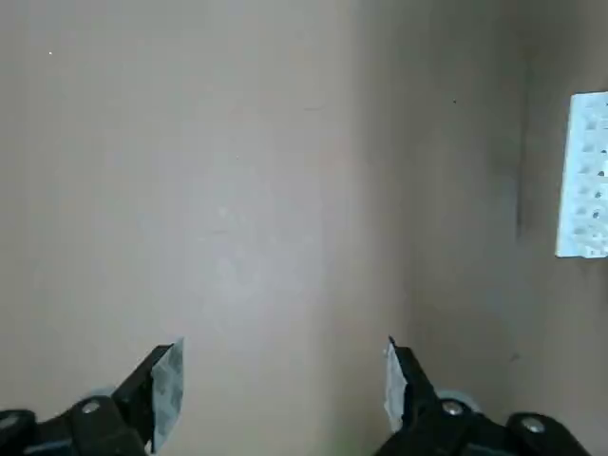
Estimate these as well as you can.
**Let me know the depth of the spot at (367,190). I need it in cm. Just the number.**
51.3

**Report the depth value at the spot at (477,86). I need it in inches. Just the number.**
18.7

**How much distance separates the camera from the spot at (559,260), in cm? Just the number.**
52.7

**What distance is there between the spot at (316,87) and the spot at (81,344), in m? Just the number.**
0.536

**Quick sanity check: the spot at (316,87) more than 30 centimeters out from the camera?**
yep

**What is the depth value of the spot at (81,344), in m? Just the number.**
0.586

